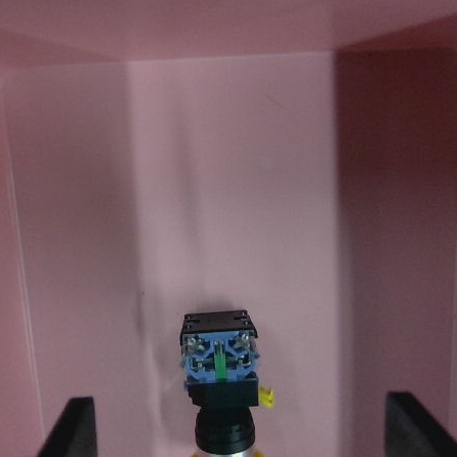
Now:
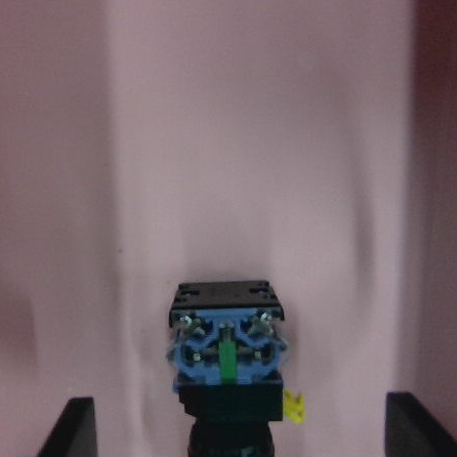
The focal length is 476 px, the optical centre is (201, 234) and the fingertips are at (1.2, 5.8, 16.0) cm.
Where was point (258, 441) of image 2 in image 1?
[243, 420]
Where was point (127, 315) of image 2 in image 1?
[148, 336]
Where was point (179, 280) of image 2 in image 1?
[185, 312]
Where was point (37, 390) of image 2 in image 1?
[83, 389]
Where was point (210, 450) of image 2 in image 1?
[210, 428]
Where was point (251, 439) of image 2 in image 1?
[238, 419]
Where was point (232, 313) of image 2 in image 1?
[223, 335]
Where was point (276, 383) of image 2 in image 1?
[253, 380]
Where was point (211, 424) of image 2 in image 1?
[211, 410]
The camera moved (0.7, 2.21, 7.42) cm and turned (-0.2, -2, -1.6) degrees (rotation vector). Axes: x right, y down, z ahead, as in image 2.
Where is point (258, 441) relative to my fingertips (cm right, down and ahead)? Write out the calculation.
In image 1: (243, 420)
Lens distortion: small
With the camera's turn undone = (243, 420) rotated by (0.2, 2, 1.6) degrees = (255, 420)
Shift in y = 420 - 441 = -21 px
Pixels from centre = 420 - 234 = 186 px
Depth = (focal length * move down - pixels from centre * move ahead) / shift = (476 * 2.21 - 186 * 7.42) / (-21) = (1051.96 - 1380.12) / (-21) = -328.16 / (-21) = 15.6 cm
Right of the camera = (x - centre x) * depth / focal length = (258 - 201) * 15.6 / 476 = 1.9 cm
Down from the camera = (y - centre y) * depth / focal length = (441 - 234) * 15.6 / 476 = 6.8 cm
From the fingertips = (right, down, depth) - fingertips = (1.9, 6.8, 15.6) - (1.2, 5.8, 16.0) = (0.7, 1.0, -0.4) cm
Between the fingers? maybe
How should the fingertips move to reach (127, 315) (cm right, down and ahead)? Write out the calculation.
In image 1: (148, 336)
Lens distortion: small
With the camera's turn undone = (148, 336) rotated by (0.2, 2, 1.6) degrees = (162, 333)
Shift in x = 162 - 127 = 35 px
Pixels from centre = 162 - 201 = -39 px
Depth = (focal length * move right - pixels from centre * move ahead) / shift = (476 * 0.7 - (-39) * 7.42) / 35 = (333.2 - (-289.38)) / 35 = 622.58 / 35 = 17.8 cm
Right of the camera = (x - centre x) * depth / focal length = (127 - 201) * 17.8 / 476 = -2.8 cm
Down from the camera = (y - centre y) * depth / focal length = (315 - 234) * 17.8 / 476 = 3.0 cm
From the fingertips = (right, down, depth) - fingertips = (-2.8, 3.0, 17.8) - (1.2, 5.8, 16.0) = (-4.0, -2.8, 1.8) cm
Between the fingers? no
